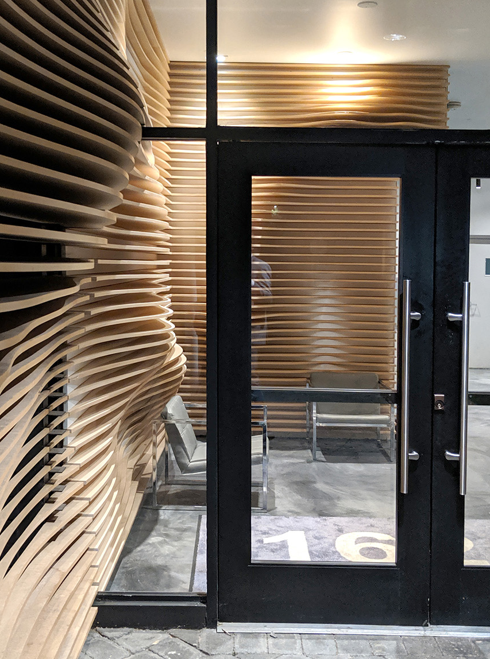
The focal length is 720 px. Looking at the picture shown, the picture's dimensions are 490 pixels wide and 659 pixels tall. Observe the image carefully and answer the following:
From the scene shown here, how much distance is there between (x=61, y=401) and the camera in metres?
2.69

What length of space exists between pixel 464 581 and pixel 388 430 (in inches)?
33.9

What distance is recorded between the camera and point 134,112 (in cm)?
290

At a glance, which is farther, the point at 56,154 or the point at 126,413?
the point at 126,413

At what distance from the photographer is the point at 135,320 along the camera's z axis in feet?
11.0

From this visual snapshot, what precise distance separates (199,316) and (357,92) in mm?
1380

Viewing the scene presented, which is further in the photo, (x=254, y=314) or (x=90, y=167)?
(x=254, y=314)

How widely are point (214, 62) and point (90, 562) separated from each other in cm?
247

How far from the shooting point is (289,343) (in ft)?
12.2

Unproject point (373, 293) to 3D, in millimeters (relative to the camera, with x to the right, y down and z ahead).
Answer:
(657, -188, 3720)

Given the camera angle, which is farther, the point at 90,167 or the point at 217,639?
the point at 217,639

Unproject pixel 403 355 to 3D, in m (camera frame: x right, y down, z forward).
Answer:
(0.80, 0.13, 3.68)

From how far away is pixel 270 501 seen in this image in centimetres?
378

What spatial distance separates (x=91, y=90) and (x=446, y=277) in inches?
81.8

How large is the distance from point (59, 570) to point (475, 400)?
2.21 m

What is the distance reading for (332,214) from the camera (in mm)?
3678

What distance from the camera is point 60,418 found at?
2.72 meters

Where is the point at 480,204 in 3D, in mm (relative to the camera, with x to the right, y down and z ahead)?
(1189, -635, 3681)

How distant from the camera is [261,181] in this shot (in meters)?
3.67

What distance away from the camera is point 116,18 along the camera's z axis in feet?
10.5

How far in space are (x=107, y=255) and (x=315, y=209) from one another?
116cm
